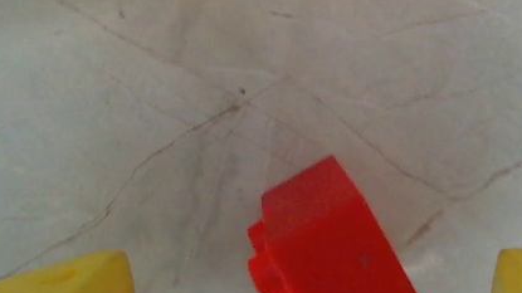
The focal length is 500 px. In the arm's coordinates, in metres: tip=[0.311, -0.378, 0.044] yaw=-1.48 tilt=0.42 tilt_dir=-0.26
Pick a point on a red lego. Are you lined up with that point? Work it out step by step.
Red lego: at (341, 270)
Where the gripper would land: (312, 276)
Error right in the image ≈ 0.004 m
Error up in the image ≈ 0.004 m
Image right, in the arm's axes = (cos(yaw), sin(yaw)) = (cos(-1.48), sin(-1.48)) = (0.091, -0.996)
Image up, in the arm's axes = (-sin(yaw), cos(yaw)) = (0.996, 0.091)
Move = error right · image right + error up · image up = 0.004 · (0.091, -0.996) + 0.004 · (0.996, 0.091) = (0.004, -0.004) m
New position = tip + move = (0.311, -0.378) + (0.004, -0.004) = (0.315, -0.382) m
Length of the move = √(0.004² + (-0.004)²) = 0.006 m
Lined up (within 0.02 m)? 0.006 < 0.02, so yes
